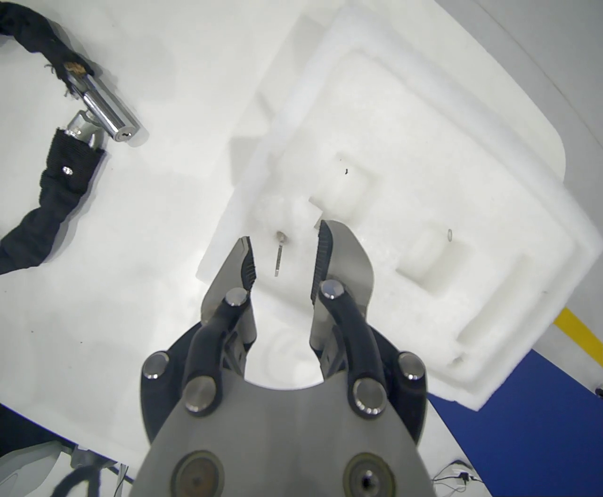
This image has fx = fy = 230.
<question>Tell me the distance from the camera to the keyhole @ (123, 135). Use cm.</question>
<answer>16.2</answer>
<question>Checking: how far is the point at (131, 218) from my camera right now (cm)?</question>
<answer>18.9</answer>
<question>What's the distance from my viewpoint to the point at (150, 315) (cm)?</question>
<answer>21.3</answer>
